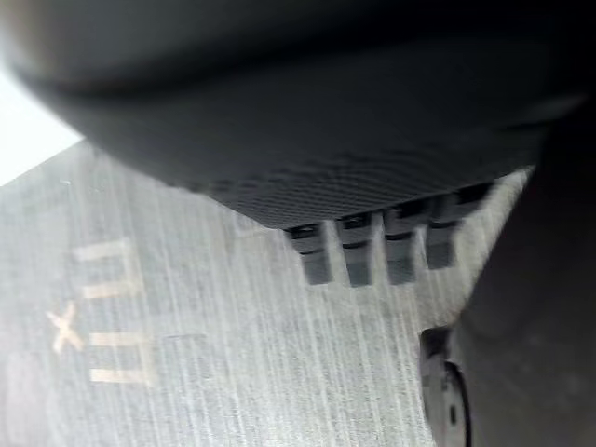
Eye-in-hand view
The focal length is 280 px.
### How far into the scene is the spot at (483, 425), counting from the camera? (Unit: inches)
It's roughly 5.4 in from the lens.

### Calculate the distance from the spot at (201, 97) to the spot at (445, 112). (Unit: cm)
Approximately 4.4 cm.

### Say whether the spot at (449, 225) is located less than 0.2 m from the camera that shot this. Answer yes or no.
Yes

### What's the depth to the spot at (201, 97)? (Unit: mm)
It's roughly 47 mm from the lens.

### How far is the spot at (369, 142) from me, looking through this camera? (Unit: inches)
2.4 in.

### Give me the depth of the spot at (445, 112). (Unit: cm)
That's 5.4 cm.

